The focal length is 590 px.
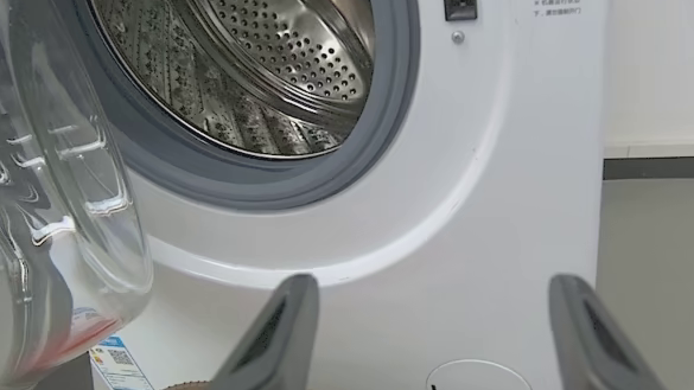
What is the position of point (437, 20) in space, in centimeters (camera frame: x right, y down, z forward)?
(6.3, -12.0, 41.8)

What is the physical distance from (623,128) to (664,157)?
93mm

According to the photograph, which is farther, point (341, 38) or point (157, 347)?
point (341, 38)

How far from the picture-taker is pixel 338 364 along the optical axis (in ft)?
2.051

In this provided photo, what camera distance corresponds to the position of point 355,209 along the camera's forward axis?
0.527 metres

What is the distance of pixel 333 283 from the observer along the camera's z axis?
55.5 cm

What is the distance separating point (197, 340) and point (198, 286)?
0.091 metres

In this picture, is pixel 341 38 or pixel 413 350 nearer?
pixel 413 350

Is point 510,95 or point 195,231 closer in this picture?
point 510,95

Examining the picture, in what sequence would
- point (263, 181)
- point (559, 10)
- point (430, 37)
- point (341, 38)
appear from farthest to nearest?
point (341, 38), point (263, 181), point (430, 37), point (559, 10)

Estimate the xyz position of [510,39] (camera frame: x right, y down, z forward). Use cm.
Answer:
(10.9, -10.4, 39.6)

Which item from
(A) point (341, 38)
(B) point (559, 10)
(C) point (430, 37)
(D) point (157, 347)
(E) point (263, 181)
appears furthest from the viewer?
(A) point (341, 38)

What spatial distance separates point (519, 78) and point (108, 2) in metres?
0.541

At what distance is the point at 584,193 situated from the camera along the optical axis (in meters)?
0.428

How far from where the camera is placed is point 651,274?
2.669 ft

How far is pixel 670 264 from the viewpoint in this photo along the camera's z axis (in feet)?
2.698

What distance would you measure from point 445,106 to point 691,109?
0.698 metres

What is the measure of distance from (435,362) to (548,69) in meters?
0.322

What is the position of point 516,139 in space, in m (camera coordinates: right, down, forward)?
(0.122, -0.041, 0.422)

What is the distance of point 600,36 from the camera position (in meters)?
0.362

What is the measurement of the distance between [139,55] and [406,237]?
0.444m

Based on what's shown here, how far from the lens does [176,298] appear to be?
2.088ft

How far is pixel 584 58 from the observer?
0.377m
